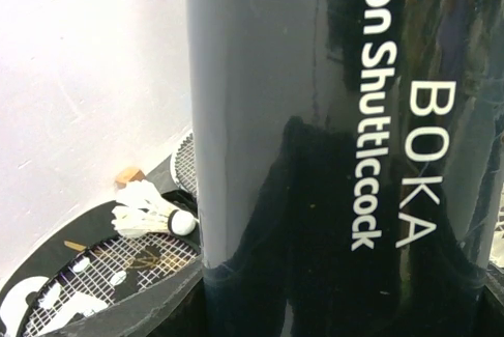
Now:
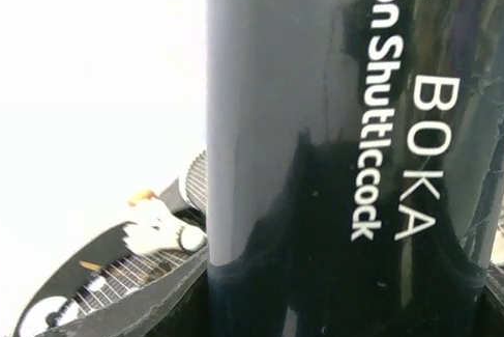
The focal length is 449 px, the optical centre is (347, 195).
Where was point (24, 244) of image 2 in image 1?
[4, 220]
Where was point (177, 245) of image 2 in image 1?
[166, 228]
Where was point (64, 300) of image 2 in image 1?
[46, 280]
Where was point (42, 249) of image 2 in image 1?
[24, 226]
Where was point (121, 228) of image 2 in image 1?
[108, 209]
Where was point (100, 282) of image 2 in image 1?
[84, 263]
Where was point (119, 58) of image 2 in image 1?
[110, 30]
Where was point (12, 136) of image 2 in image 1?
out of view
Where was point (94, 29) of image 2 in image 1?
out of view
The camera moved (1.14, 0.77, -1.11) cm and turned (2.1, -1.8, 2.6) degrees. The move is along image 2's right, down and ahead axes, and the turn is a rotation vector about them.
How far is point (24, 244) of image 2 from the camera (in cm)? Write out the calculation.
Match in image 1: (4, 220)
Lens distortion: small
With the camera's turn undone = (4, 220) rotated by (-2.1, 1.8, -2.6) degrees = (27, 251)
Disparity in y = 251 - 244 = 7 px, too small to triangulate
Depth ~ 58.2 cm
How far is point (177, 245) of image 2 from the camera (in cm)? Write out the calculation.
Match in image 1: (166, 228)
Lens distortion: small
With the camera's turn undone = (166, 228) rotated by (-2.1, 1.8, -2.6) degrees = (184, 252)
Disparity in x = 184 - 177 = 7 px, too small to triangulate
Depth ~ 50.1 cm
